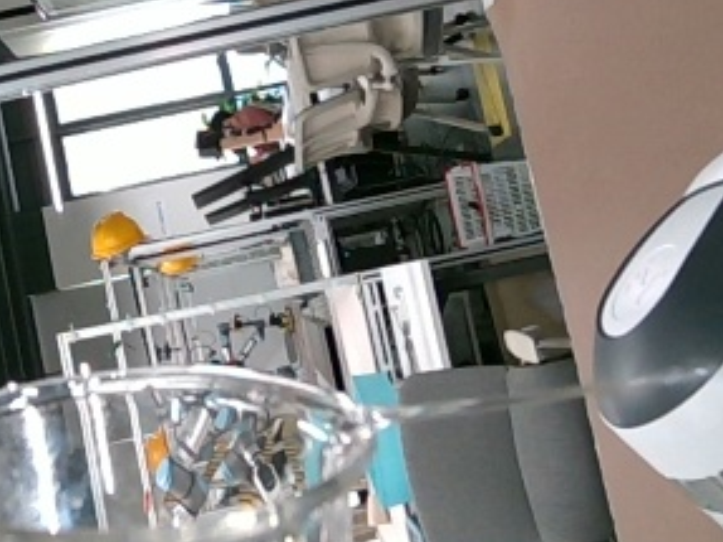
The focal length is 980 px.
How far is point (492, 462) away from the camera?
219.5 centimetres

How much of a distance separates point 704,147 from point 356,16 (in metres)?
0.552

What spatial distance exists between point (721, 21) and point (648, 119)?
0.551ft

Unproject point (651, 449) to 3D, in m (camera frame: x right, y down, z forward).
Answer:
(0.100, 0.062, 0.358)

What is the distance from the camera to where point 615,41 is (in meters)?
0.954

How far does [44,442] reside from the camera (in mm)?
132

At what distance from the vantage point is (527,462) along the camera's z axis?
2159mm

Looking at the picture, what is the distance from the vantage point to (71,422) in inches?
5.31

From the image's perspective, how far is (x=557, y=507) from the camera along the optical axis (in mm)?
2135

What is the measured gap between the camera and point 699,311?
334 millimetres

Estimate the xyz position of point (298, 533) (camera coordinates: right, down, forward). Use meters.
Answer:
(-0.007, 0.028, 0.105)

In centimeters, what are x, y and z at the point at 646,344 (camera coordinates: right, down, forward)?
(9.5, 2.4, 34.5)

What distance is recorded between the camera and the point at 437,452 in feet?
7.304

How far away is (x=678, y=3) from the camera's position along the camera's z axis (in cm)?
82.0

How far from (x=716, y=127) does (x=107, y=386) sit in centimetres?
75.5
